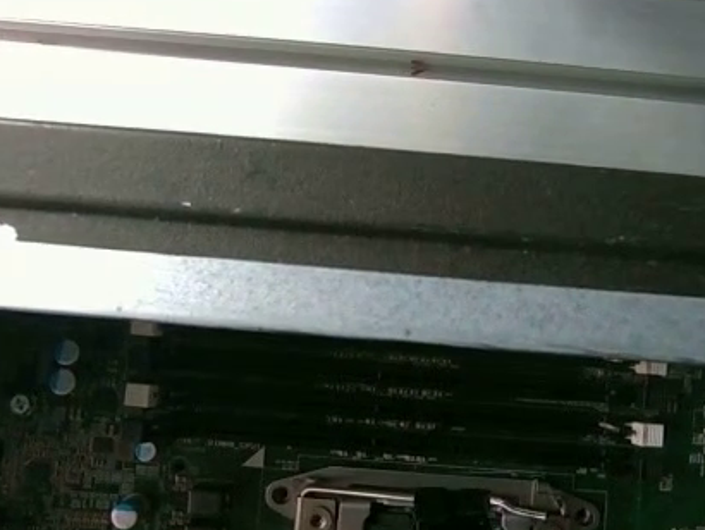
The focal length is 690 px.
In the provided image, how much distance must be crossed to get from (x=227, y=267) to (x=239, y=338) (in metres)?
0.151

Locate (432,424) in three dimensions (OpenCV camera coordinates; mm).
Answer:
(25, 49, 210)

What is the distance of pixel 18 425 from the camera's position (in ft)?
0.716

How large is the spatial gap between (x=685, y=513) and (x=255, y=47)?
0.694ft

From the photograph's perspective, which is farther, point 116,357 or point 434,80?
point 434,80

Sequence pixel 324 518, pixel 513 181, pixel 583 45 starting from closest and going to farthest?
1. pixel 513 181
2. pixel 324 518
3. pixel 583 45

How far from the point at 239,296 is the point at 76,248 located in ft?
0.055

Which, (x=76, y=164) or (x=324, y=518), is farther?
(x=324, y=518)

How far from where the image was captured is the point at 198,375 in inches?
8.38

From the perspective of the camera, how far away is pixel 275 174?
2.61 inches

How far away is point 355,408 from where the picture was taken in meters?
0.212

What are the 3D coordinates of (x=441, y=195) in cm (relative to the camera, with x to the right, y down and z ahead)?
(0.9, -0.7, 6.5)

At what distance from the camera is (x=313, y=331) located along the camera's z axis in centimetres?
6.7

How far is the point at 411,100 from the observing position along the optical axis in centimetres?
24.0

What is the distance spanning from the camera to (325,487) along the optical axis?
0.207 meters

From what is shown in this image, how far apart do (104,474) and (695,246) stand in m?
0.198

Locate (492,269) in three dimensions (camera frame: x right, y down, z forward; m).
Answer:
(0.014, 0.000, 0.066)

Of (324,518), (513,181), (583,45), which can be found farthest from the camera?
(583,45)

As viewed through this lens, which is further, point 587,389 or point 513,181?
point 587,389

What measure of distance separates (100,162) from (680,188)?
0.056m

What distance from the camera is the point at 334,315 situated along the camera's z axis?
0.067 m

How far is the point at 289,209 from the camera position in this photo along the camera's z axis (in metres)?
0.066

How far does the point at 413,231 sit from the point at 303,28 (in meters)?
0.197
